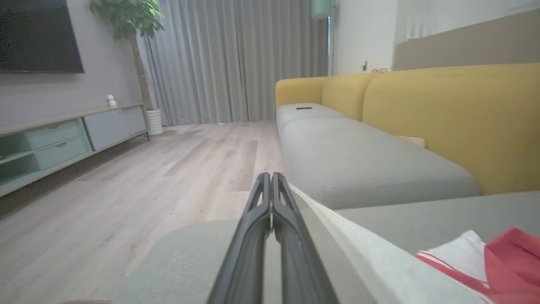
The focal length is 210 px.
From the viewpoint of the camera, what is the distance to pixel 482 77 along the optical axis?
2.240 ft

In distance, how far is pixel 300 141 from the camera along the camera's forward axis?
1.082 metres

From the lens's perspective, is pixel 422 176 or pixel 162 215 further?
pixel 162 215

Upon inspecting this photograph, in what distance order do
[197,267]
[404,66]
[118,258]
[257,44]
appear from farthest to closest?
[257,44] > [404,66] > [118,258] > [197,267]

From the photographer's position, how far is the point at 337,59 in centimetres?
300.1

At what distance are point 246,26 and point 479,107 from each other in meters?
3.444

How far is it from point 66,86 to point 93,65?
512mm

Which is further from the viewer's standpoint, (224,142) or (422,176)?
(224,142)

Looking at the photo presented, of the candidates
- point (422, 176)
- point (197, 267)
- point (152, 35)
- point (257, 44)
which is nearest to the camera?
point (197, 267)

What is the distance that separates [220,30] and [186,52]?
26.06 inches

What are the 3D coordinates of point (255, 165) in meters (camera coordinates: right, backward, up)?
(-0.116, -1.713, -0.037)

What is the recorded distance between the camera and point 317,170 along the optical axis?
73.5cm

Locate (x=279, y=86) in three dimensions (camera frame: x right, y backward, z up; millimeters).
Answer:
(137, -2803, 1020)

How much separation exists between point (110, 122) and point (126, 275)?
1.845 meters

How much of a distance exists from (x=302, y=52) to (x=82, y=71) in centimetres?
297.0

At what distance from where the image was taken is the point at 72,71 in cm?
191.1

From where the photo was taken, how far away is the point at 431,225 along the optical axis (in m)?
0.372

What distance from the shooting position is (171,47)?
3.366m

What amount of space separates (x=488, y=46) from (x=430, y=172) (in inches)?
31.90

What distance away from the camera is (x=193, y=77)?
353.0 cm

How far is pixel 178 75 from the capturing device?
352.1cm

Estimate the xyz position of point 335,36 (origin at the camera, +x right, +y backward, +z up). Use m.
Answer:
(0.967, -2.988, 1.829)

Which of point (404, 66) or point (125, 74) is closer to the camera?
point (404, 66)
